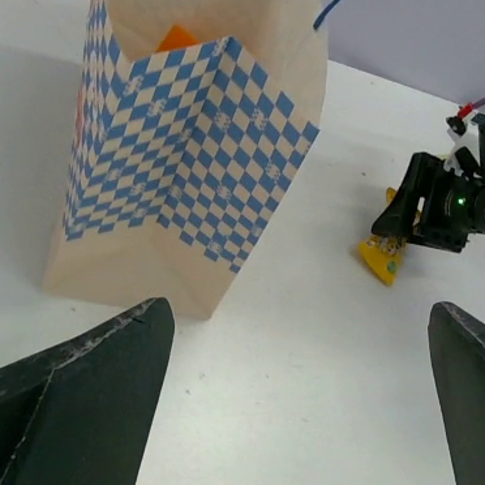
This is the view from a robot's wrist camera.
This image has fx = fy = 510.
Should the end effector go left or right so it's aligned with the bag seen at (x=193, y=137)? left
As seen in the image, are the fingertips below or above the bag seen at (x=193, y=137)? below
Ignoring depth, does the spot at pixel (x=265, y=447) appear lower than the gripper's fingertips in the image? yes
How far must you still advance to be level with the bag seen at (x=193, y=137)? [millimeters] 196 millimeters
